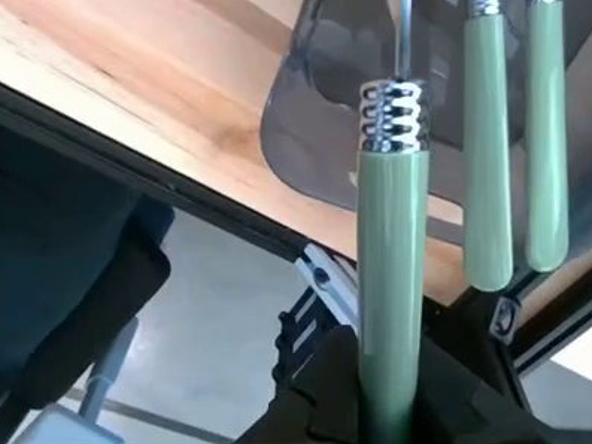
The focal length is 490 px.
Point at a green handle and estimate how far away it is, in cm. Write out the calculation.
Pixel: (546, 251)
Endpoints: (527, 136), (565, 136)
Span in pixels = 565 - 527 = 38 px
Physical span ≈ 1.5 cm
Depth = focal length · physical span / span in pixels = 490 · 1.5 / 38 = 19.3 cm
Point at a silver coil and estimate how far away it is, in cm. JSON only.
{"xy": [394, 100], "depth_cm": 6.8}
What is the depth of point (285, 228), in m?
0.29
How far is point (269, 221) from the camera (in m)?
0.29
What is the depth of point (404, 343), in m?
0.07
